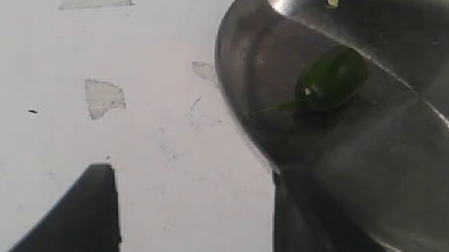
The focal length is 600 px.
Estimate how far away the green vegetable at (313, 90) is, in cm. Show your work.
True span ≈ 2.6 cm
Endpoints: (300, 75), (330, 110)
Span in the image = √((330 − 300)² + (110 − 75)²) = 46 px
Depth = focal length × true span / span in the image = 600 × 2.6 / 46 = 33.9 cm
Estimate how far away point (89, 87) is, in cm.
34.0
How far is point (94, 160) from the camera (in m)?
0.30
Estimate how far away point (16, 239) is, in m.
0.26
